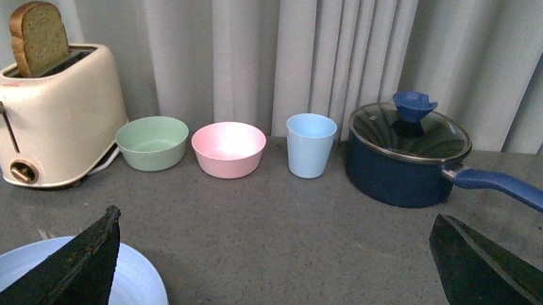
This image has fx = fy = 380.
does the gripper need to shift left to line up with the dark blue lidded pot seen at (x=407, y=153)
no

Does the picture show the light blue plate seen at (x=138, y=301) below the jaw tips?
yes

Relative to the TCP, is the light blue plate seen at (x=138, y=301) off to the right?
no

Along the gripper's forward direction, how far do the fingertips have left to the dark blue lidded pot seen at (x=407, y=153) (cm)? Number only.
34.4

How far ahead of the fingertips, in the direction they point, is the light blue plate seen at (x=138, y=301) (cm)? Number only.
16.4

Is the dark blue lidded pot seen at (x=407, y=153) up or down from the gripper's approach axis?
down

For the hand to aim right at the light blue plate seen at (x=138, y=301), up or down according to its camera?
down

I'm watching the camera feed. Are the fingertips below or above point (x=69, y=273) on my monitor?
above

